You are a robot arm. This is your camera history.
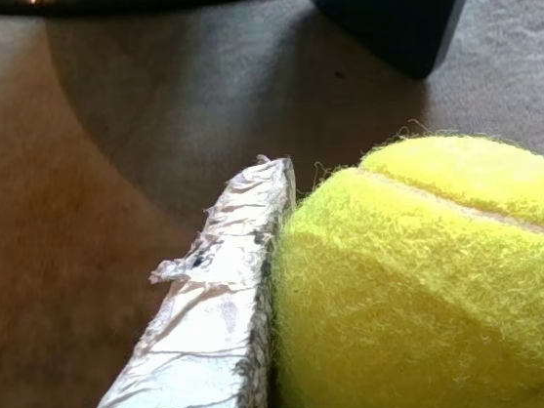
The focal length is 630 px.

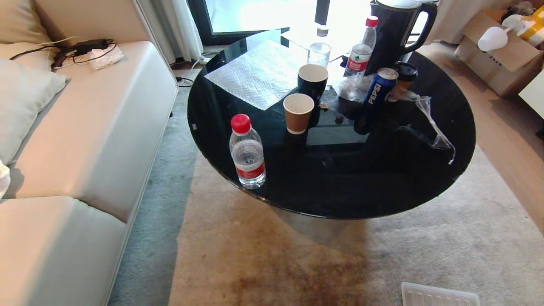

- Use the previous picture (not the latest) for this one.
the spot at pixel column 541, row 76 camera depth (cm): 77.5
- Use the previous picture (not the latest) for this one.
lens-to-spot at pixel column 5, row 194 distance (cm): 83.4
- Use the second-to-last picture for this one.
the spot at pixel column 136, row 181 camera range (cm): 81.0
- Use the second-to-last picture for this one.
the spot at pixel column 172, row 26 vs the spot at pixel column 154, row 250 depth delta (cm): 14.9
